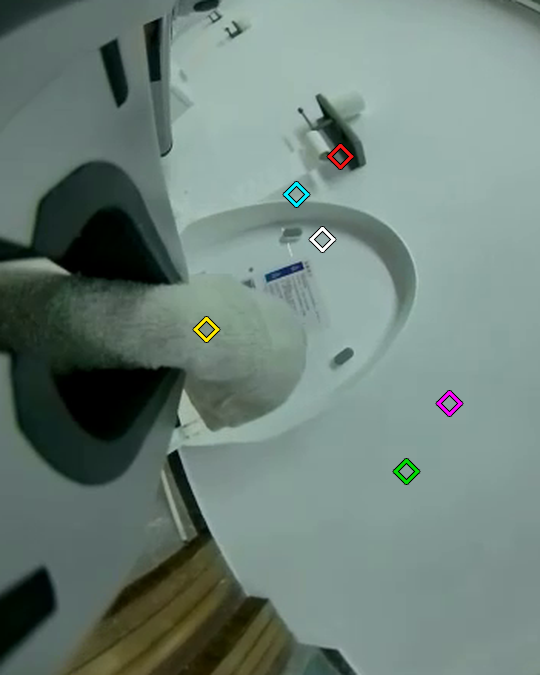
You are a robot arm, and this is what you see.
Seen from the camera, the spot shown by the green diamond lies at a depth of 0.479 m.
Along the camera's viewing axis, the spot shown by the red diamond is 0.564 m out.
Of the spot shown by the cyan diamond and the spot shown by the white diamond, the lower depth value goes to the spot shown by the white diamond.
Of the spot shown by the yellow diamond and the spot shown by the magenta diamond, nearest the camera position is the spot shown by the yellow diamond.
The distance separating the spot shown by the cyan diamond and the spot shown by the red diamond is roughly 0.184 m.
